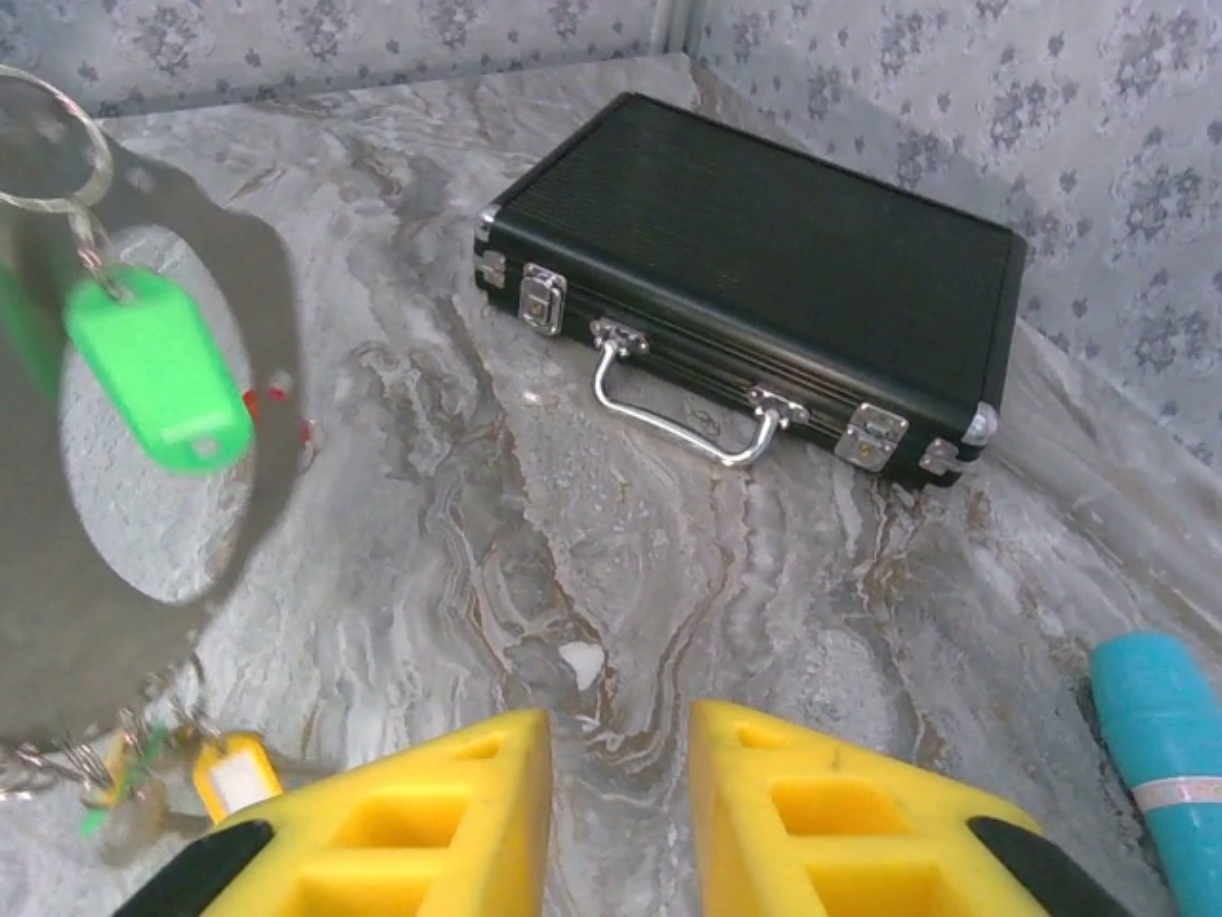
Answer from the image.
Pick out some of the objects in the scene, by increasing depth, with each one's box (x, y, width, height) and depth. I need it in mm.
green key tag: [65, 266, 189, 208]; 153 mm
yellow key tag: [193, 734, 90, 89]; 270 mm
blue cylindrical bottle: [1092, 632, 130, 285]; 299 mm
black briefcase: [474, 94, 551, 391]; 396 mm

